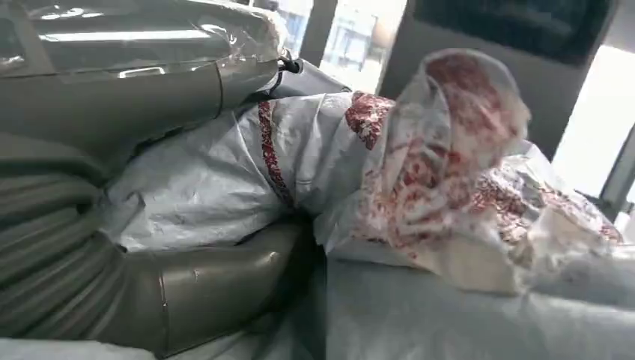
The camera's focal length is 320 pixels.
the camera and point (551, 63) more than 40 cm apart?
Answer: no
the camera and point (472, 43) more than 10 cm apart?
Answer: yes
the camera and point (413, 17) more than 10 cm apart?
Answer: yes
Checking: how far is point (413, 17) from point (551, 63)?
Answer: 11.0 cm
